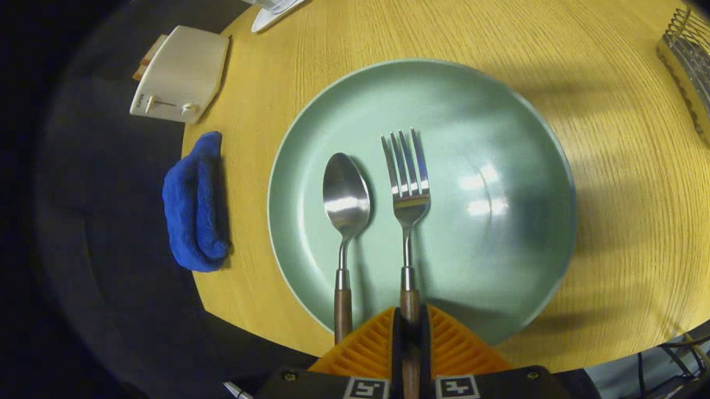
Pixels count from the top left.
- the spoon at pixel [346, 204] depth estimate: 159 mm
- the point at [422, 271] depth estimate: 140 mm
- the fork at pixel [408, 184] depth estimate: 144 mm
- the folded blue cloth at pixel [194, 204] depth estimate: 265 mm
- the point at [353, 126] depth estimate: 166 mm
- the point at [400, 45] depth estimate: 156 mm
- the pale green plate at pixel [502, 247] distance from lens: 113 mm
